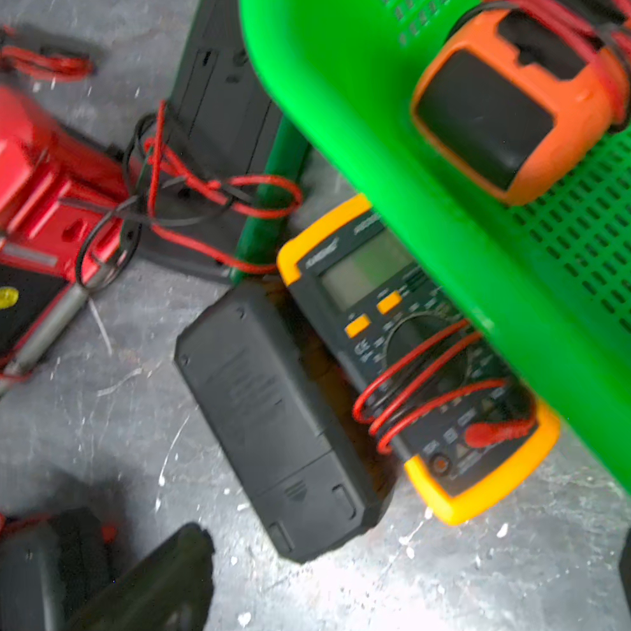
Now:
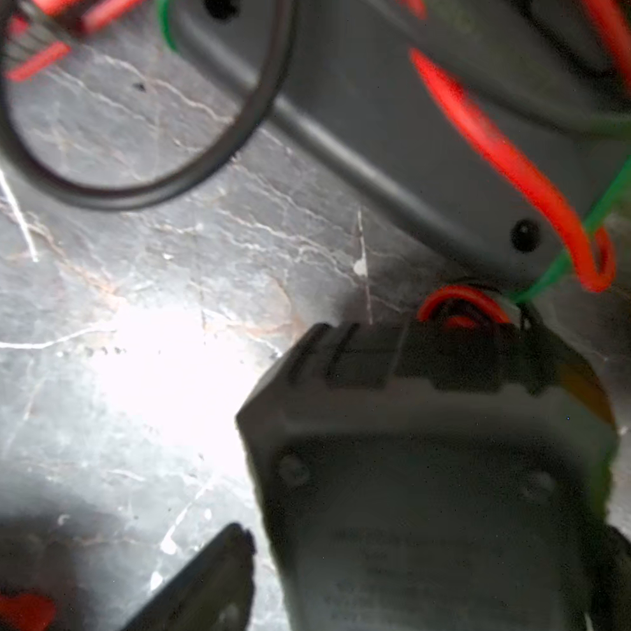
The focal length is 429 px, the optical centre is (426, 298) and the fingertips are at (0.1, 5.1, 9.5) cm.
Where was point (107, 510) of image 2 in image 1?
[136, 466]
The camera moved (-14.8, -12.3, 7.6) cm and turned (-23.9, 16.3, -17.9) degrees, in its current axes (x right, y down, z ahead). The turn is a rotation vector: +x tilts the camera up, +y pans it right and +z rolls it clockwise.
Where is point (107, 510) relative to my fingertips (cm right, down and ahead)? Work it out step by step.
Match in image 1: (136, 466)
Lens distortion: small
With the camera's turn undone = (136, 466) rotated by (23.9, -16.3, 17.9) degrees = (-96, 159)
Parallax in y = 159 - 510 = -351 px
Pixels from centre = 159 - 298 = -139 px
Depth = (focal length * move down - pixels from centre * move ahead) / parallax = (429 * (-12.3) - (-139) * 7.6) / (-351) = (-5276.7 - (-1056.4)) / (-351) = -4220.3 / (-351) = 12.0 cm
Right of the camera ≈ -8.9 cm
Down from the camera ≈ 5.5 cm
From the fingertips = (right, down, depth) - fingertips = (-8.9, 5.5, 12.0) - (0.1, 5.1, 9.5) = (-9.0, 0.4, 2.5) cm
If I closed now, would that point be between the fingertips? no
